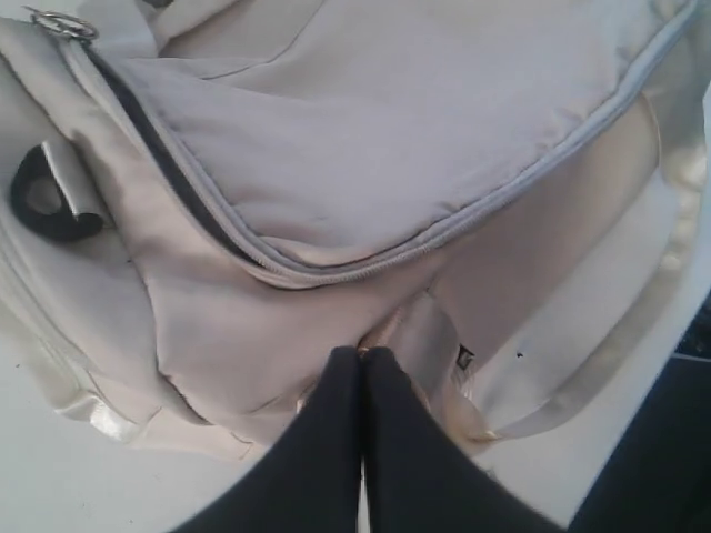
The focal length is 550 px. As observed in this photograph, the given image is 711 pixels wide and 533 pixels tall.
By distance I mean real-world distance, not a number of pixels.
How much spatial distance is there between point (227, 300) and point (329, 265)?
1.61 inches

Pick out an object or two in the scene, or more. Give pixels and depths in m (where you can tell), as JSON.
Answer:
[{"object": "webbing handle", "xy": [613, 343], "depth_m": 0.365}, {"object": "metal pull ring", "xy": [56, 22]}, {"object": "black D-ring", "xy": [44, 204]}]

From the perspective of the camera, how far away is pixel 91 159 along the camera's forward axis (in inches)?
9.21

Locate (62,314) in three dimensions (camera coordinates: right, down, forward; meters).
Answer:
(-0.107, 0.027, 0.203)

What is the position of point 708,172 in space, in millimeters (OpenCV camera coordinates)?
(267, -52, 417)

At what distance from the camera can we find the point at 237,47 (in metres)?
0.37

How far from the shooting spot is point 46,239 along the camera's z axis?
21.6cm

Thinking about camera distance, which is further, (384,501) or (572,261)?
(572,261)

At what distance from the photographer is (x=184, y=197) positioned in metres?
0.22

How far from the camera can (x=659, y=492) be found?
32.6 cm

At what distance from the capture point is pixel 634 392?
354 mm

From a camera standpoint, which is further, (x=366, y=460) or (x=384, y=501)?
(x=366, y=460)

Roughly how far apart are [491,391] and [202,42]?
11.90 inches

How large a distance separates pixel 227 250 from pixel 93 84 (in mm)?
94

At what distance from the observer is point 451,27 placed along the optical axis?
354mm

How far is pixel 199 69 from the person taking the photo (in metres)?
0.35

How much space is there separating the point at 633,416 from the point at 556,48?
23.1 cm

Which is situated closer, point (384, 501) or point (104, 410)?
point (384, 501)
